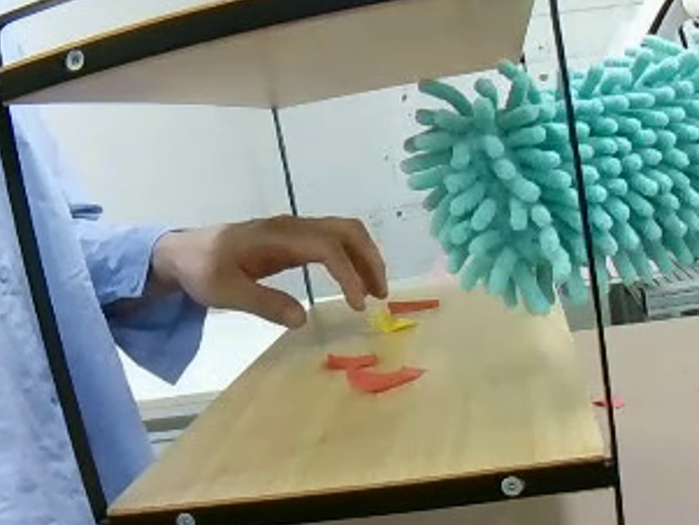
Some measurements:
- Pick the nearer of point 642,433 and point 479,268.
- point 479,268
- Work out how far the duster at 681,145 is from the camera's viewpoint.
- 344 millimeters
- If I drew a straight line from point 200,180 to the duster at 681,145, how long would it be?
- 2806 millimeters
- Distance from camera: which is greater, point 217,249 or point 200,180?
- point 200,180
